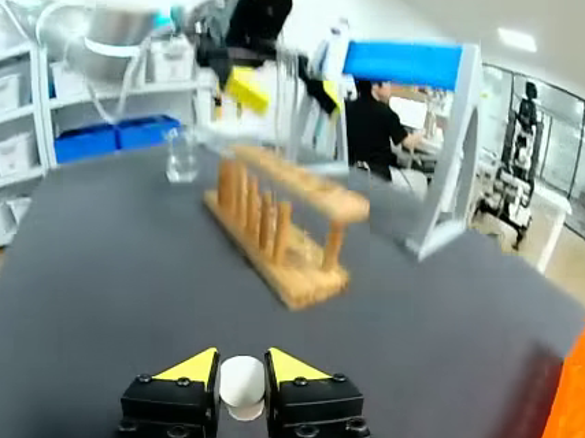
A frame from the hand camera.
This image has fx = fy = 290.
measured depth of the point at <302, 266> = 272 mm
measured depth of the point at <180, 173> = 485 mm
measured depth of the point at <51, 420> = 100 mm
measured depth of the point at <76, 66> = 311 mm
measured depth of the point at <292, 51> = 298 mm
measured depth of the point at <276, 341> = 203 mm
